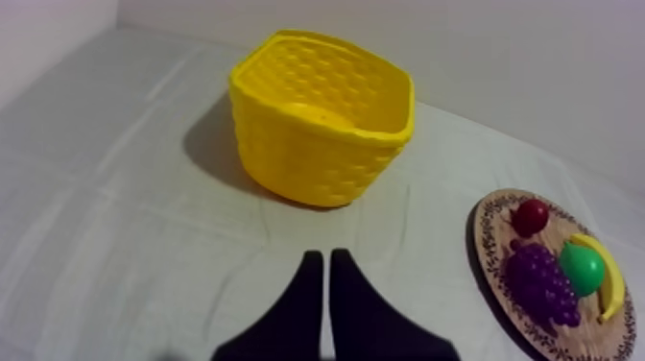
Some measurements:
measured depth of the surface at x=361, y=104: 52.9 centimeters
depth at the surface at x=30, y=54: 40.2 centimeters
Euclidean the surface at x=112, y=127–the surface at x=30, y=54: 21.3 centimeters
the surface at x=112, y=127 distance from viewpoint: 40.9 centimeters
